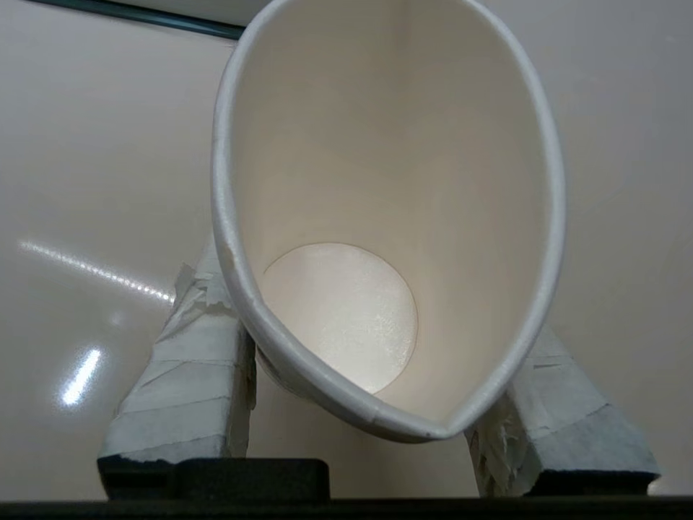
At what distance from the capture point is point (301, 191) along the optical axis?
0.150m

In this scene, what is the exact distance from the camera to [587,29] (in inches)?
12.35

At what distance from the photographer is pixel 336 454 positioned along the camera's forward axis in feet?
0.609

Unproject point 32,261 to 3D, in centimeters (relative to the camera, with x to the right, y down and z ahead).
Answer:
(-15.3, 0.1, 21.5)

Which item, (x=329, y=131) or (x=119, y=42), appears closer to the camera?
(x=329, y=131)

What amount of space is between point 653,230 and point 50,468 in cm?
29.4

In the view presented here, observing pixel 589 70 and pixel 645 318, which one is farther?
pixel 589 70

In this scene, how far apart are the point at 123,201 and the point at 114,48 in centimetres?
12.0

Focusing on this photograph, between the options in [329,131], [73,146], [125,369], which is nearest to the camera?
[329,131]

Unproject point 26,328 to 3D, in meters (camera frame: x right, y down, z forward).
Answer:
(-0.145, 0.031, 0.200)

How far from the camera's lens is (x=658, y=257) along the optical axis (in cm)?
23.7

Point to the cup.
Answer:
(385,217)

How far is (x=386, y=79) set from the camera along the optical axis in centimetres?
12.1

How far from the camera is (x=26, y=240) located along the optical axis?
220 millimetres

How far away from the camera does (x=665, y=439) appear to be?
0.198m

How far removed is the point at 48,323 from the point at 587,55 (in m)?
0.339

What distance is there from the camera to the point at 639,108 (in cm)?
28.3

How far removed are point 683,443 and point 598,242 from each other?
3.64 inches
